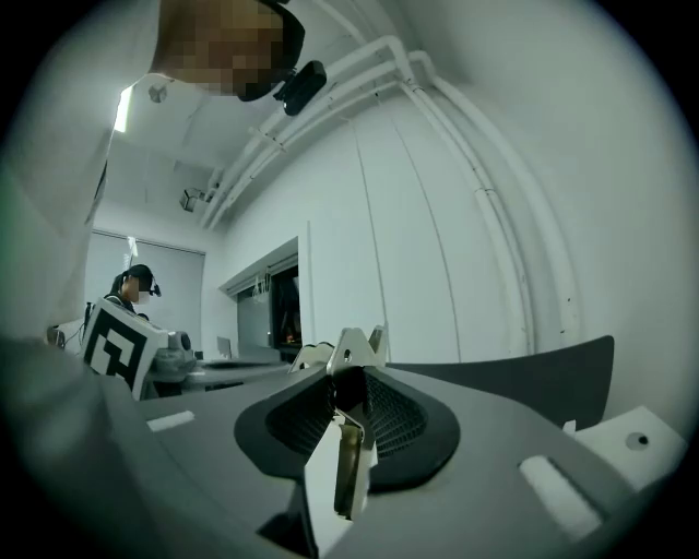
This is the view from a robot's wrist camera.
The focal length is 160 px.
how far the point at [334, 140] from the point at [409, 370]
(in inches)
66.6 in or so.

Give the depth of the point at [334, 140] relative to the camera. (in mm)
About 1186 mm from the camera.

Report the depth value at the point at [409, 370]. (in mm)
It's about 390 mm away.

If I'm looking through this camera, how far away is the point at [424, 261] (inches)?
It's about 26.1 in away.

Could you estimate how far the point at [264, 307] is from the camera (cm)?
About 198.4 cm from the camera.

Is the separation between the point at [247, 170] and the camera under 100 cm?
No

